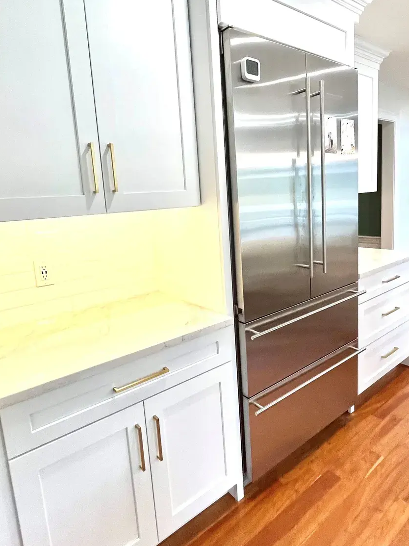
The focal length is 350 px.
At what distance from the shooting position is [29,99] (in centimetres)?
109

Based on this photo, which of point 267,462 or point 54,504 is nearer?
point 54,504

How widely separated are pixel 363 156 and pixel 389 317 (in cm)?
118

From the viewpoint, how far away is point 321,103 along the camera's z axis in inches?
64.9

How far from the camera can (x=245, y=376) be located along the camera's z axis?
63.2 inches

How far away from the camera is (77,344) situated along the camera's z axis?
1.33m

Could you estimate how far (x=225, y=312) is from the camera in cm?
153

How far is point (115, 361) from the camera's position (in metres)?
1.20

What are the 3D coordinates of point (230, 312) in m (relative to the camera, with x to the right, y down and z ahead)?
(0.12, 0.17, 1.53)

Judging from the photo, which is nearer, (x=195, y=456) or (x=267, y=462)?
(x=195, y=456)

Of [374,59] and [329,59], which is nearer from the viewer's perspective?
[329,59]

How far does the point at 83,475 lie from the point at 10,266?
0.86 metres

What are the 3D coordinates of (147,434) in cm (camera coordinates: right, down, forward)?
(-20, 59, 133)

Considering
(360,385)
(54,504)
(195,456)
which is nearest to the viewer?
(54,504)

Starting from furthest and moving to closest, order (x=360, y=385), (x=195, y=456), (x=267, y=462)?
(x=360, y=385) > (x=267, y=462) > (x=195, y=456)

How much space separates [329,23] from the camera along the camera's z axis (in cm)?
172

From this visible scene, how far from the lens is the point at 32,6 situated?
1.06 m

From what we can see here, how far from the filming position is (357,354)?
7.04 ft

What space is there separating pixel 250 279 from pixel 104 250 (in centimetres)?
74

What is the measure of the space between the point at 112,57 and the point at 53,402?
117 centimetres

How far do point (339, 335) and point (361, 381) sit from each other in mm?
520

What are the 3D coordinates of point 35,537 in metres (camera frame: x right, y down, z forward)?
(-0.51, 0.80, 1.13)

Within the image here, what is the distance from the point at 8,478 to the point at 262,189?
1.33 meters
